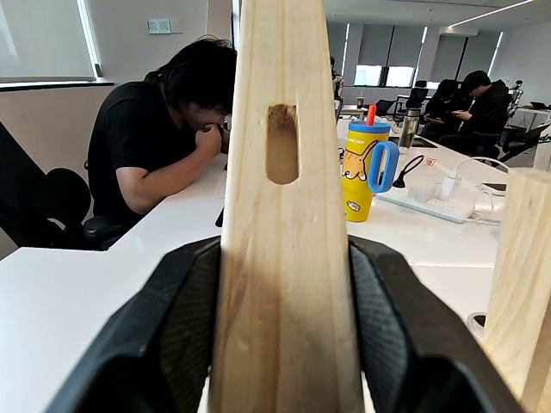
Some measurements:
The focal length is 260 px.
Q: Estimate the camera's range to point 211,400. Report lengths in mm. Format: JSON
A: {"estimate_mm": 68}
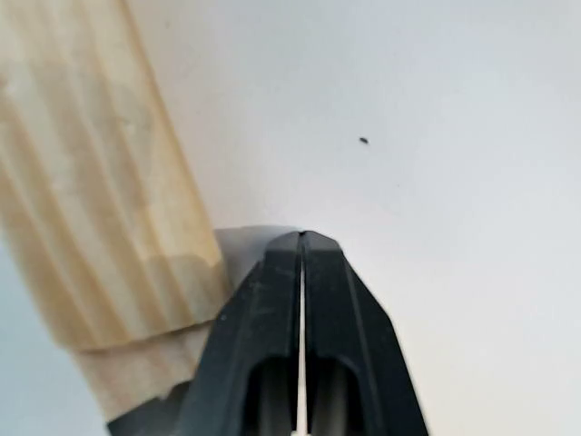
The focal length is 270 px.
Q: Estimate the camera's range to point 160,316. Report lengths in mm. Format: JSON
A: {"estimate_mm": 77}
